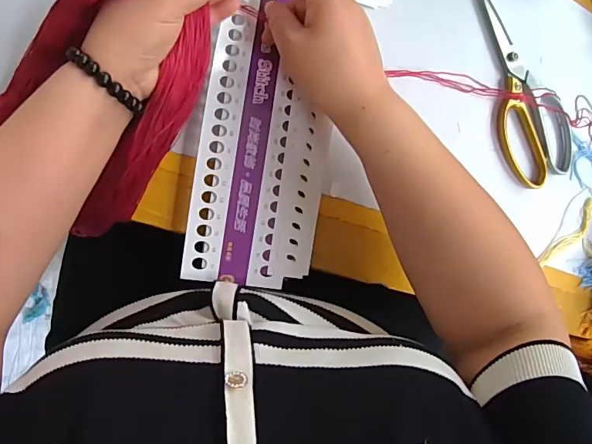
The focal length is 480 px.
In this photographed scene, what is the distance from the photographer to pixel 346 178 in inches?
16.46

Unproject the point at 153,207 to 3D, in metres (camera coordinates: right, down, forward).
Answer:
(-0.119, -0.013, 0.390)

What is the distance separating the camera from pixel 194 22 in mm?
307

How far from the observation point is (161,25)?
28.3cm

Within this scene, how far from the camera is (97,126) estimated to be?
0.291 meters

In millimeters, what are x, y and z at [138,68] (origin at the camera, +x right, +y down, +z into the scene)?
(-99, -101, 288)

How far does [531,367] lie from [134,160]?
1.030 feet

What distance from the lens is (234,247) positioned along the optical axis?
0.393 m

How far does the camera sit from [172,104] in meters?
0.326

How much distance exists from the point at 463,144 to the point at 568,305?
0.231m

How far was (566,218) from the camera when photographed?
469 millimetres

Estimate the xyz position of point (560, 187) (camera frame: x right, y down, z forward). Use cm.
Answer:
(28.7, -3.8, 46.0)

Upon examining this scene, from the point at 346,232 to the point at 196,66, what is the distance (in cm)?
19.1

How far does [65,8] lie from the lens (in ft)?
0.946

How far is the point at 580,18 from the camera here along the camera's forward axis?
0.463 metres
